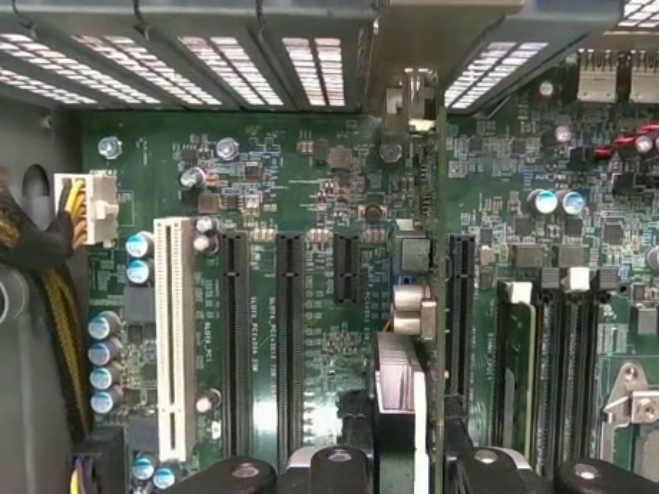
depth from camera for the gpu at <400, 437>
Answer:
12.0cm
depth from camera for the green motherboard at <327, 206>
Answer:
20.5cm
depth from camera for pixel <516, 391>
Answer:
19.9cm
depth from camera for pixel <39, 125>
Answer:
19.2cm
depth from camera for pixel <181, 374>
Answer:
20.0cm
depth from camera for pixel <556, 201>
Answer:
19.4cm
